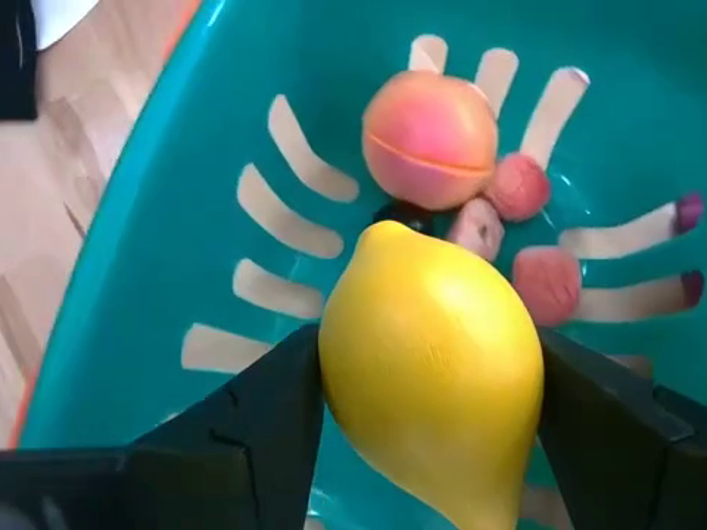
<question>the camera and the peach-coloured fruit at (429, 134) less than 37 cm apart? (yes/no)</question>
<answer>Yes</answer>
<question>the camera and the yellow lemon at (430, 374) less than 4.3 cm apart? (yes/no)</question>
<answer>No</answer>
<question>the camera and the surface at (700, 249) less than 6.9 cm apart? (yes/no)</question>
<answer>No</answer>
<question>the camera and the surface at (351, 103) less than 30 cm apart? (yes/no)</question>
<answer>Yes</answer>
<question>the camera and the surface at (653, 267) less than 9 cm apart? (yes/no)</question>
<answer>No</answer>
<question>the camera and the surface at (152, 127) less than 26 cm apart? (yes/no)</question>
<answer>Yes</answer>
